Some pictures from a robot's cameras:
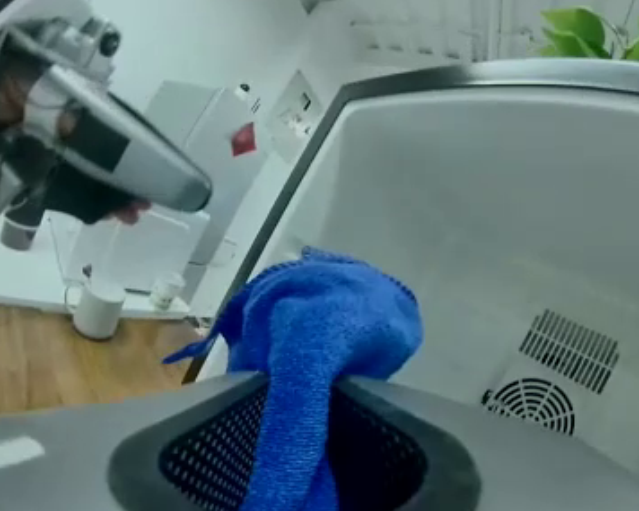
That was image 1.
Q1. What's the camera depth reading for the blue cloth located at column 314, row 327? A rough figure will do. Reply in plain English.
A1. I'd estimate 10 cm.

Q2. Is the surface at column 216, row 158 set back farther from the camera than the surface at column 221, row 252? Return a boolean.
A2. false

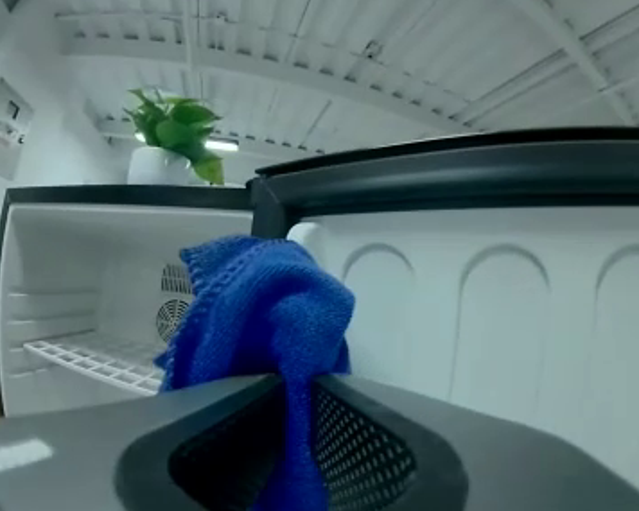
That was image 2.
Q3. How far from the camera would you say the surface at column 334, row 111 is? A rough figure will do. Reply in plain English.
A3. 278 cm from the camera.

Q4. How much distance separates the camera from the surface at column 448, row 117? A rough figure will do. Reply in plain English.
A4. The depth is 266 cm.

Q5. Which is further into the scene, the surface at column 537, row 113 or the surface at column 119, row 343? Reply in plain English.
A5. My answer is the surface at column 537, row 113.

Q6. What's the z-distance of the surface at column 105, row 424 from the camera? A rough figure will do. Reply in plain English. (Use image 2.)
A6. 5 cm or so.

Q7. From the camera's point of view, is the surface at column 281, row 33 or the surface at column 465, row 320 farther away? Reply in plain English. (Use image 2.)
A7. The surface at column 281, row 33 sits farther back.

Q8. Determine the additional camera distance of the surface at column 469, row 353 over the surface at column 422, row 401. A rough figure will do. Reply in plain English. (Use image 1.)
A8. I'd say 18 cm.

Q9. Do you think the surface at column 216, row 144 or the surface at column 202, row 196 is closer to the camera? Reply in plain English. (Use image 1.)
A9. Should be the surface at column 202, row 196.

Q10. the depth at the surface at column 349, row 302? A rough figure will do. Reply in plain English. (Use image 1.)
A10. 11 cm or so.

